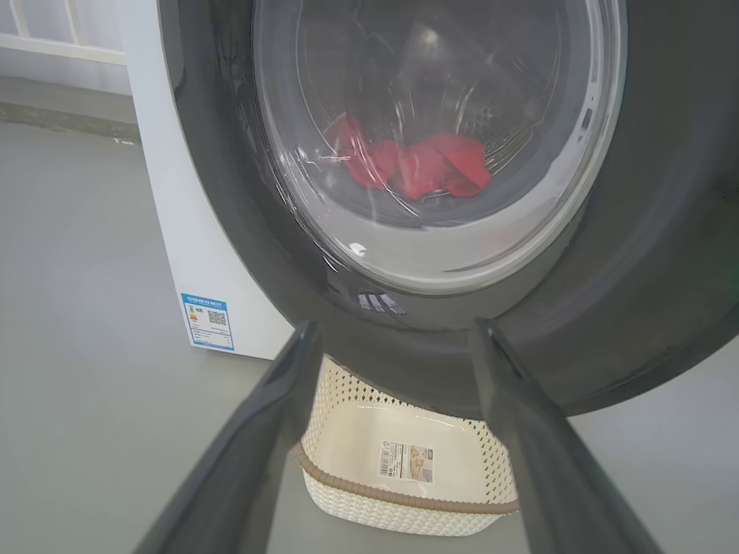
depth of point (x=186, y=317)
A rough figure will do. Tell me briefly.
=> It's 61 centimetres away.
depth of point (x=369, y=532)
A rough figure will do. Tell me briefly.
=> It's 47 centimetres away.
depth of point (x=176, y=342)
A rough figure will do. Tell me briefly.
=> It's 68 centimetres away.
depth of point (x=508, y=523)
A rough figure will do. Tell me briefly.
=> It's 49 centimetres away.
depth of point (x=67, y=57)
A rough figure will do. Tell me briefly.
=> It's 111 centimetres away.
depth of point (x=304, y=527)
A rough figure will do. Tell me briefly.
=> It's 47 centimetres away.
the depth at point (x=124, y=408)? A rough figure will do. Tell me briefly.
=> Roughly 58 centimetres.
